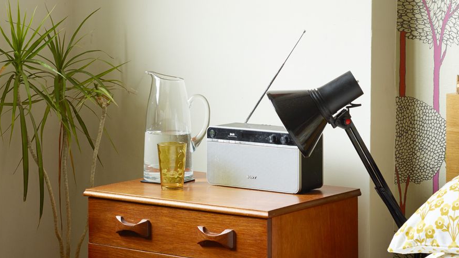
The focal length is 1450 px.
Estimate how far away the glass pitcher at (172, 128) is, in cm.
399.1
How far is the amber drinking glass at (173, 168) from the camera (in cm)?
392.0
